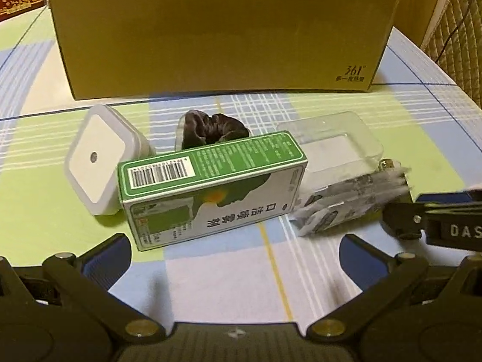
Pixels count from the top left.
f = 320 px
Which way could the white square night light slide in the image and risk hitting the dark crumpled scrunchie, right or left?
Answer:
right
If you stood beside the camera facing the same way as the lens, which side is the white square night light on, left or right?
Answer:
left
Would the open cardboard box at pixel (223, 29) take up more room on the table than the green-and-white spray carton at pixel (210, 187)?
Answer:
yes
